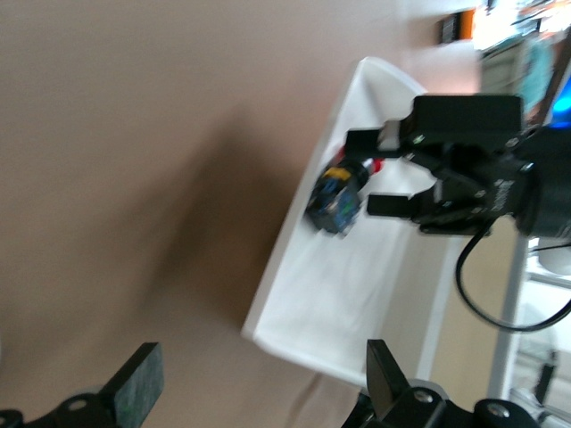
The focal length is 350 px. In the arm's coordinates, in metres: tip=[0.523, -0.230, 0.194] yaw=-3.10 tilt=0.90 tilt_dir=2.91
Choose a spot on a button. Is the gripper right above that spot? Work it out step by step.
Button: at (336, 197)
Going straight down, the gripper lands at: (89, 252)
Gap right in the picture ≈ 0.128 m
Gap up in the picture ≈ 0.042 m
Picture right, in the arm's axes = (cos(yaw), sin(yaw)) = (cos(-3.10), sin(-3.10)) = (-0.999, -0.042)
Picture up, in the arm's axes = (-sin(yaw), cos(yaw)) = (0.042, -0.999)
Move = gap right * picture right + gap up * picture up = 0.128 * (-0.999, -0.042) + 0.042 * (0.042, -0.999) = (-0.126, -0.047) m
Target = tip + move = (0.523, -0.230) + (-0.126, -0.047) = (0.397, -0.277) m
Distance to move = sqrt((-0.126)^2 + (-0.047)^2) = 0.134 m
Lined up (within 0.02 m)? 0.134 >= 0.02, so no
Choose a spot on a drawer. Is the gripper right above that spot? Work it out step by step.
Drawer: at (338, 304)
Going straight down, the gripper lands at: (89, 252)
Gap right in the picture ≈ 0.161 m
Gap up in the picture ≈ -0.075 m
Picture right, in the arm's axes = (cos(yaw), sin(yaw)) = (cos(-3.10), sin(-3.10)) = (-0.999, -0.042)
Picture up, in the arm's axes = (-sin(yaw), cos(yaw)) = (0.042, -0.999)
Move = gap right * picture right + gap up * picture up = 0.161 * (-0.999, -0.042) + (-0.075) * (0.042, -0.999) = (-0.164, 0.068) m
Target = tip + move = (0.523, -0.230) + (-0.164, 0.068) = (0.359, -0.162) m
Distance to move = sqrt((-0.164)^2 + 0.068^2) = 0.178 m
Lined up (within 0.02 m)? 0.178 >= 0.02, so no
